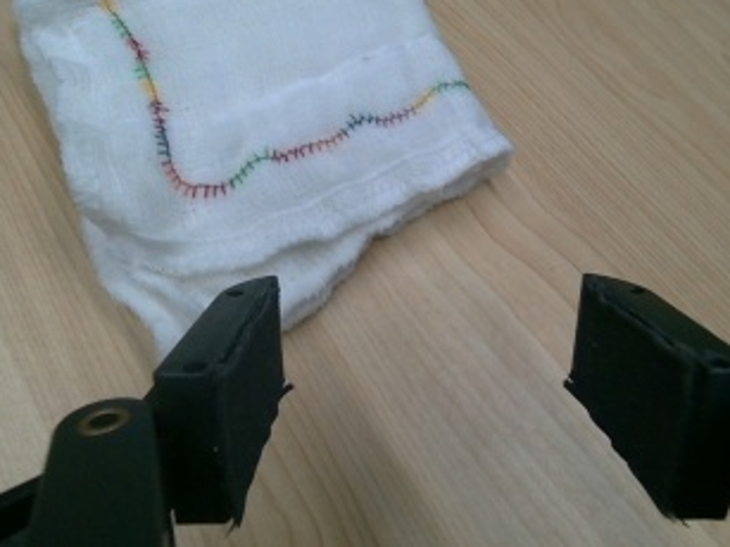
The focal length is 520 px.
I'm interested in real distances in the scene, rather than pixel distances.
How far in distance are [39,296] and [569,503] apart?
0.534 ft

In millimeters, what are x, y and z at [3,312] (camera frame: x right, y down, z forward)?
(-100, 11, 146)

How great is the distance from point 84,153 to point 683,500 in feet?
0.500

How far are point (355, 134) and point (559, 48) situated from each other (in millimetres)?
135

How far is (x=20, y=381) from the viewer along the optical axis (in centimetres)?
13.9

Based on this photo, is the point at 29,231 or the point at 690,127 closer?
the point at 29,231

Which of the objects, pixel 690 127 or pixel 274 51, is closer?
pixel 274 51

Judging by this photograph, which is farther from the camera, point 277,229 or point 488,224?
point 488,224

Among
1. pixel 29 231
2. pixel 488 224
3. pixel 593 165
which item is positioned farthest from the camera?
pixel 593 165

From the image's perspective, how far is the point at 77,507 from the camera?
5.2 centimetres

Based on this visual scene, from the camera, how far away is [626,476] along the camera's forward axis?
15.2cm

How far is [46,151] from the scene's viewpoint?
0.560 ft

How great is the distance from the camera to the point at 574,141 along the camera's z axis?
0.212 meters

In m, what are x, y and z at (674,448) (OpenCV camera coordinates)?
(0.043, 0.024, 0.069)

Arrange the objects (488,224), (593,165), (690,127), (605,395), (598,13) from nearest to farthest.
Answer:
(605,395) → (488,224) → (593,165) → (690,127) → (598,13)

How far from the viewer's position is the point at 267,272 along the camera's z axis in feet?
0.488

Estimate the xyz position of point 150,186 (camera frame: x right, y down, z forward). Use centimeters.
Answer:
(-5.9, -2.4, 14.4)

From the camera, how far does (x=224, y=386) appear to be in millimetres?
68

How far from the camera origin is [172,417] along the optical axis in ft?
0.222

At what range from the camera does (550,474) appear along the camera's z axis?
149 millimetres

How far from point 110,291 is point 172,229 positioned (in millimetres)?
24

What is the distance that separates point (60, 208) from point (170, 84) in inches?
2.02

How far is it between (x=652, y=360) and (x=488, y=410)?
86 mm
